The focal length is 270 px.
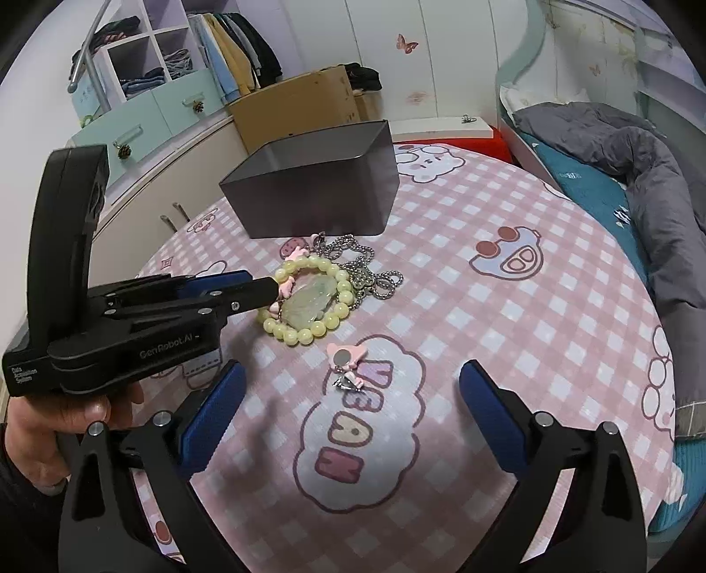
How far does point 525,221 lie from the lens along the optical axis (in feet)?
0.606

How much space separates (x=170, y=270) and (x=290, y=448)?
0.259m

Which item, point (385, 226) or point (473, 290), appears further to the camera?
point (385, 226)

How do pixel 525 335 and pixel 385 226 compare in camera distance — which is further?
pixel 385 226

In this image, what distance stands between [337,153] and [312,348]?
204 mm

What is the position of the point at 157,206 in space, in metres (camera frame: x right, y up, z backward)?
(-0.609, 0.254, -0.669)

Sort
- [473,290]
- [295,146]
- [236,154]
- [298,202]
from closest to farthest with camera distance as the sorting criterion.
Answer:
[473,290] < [298,202] < [295,146] < [236,154]

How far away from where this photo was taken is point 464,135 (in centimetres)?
114.4

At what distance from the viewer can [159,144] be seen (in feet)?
2.316

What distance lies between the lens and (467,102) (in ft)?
4.022

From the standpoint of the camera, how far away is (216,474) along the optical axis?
11.5cm

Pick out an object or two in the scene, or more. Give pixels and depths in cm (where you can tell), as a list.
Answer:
- grey quilt (640, 150)
- pink ear clip (347, 357): 14.5 cm

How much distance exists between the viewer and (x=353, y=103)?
1024mm

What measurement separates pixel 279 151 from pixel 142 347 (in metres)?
0.262

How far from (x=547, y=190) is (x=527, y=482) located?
0.863ft

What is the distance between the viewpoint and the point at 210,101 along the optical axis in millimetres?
880

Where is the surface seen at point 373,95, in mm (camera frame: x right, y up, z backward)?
(127, 1130, -1317)

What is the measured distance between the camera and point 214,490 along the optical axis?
0.107 metres
